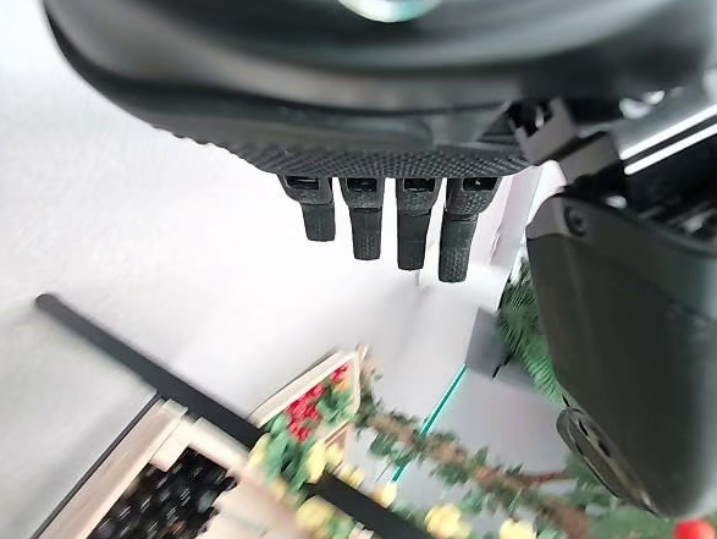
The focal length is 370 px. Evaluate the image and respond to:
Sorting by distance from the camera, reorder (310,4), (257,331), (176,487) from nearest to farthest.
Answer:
(310,4) < (176,487) < (257,331)

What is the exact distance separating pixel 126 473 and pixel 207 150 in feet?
1.938

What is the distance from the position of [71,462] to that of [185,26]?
885 millimetres

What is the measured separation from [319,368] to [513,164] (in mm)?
1298

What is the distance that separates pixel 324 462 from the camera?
360 mm

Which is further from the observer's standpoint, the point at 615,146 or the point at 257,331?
the point at 257,331

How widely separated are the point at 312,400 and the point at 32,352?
0.760 metres

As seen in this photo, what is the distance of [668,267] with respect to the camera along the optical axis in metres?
0.044

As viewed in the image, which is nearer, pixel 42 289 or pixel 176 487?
pixel 176 487

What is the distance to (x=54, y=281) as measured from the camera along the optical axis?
1.947 ft

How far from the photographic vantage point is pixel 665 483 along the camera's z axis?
0.183 ft

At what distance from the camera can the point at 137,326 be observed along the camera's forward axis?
28.52 inches

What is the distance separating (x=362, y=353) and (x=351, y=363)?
120 millimetres

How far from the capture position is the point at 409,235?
163 mm

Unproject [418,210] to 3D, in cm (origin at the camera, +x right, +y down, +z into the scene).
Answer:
(2.3, -2.3, 14.2)

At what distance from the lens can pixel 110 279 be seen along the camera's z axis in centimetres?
66.2

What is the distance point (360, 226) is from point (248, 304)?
0.849 metres

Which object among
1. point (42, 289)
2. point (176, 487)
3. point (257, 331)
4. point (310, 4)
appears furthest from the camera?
point (257, 331)

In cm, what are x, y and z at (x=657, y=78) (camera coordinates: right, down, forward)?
(3.7, -2.3, 4.4)

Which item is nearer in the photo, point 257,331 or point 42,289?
point 42,289

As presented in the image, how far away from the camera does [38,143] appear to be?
53.7 centimetres

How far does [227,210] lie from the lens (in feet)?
2.698

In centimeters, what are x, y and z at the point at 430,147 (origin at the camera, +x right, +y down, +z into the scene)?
(1.3, -2.2, 6.7)
